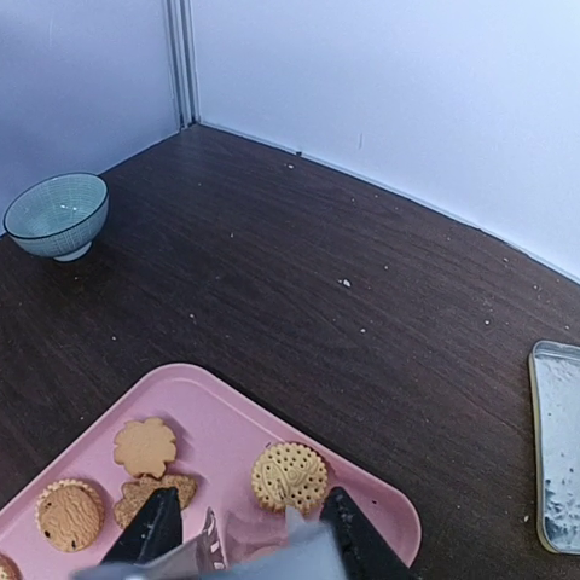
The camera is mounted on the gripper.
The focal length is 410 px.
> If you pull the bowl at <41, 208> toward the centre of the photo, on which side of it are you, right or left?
right
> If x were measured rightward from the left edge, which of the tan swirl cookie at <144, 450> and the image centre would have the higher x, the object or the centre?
the centre
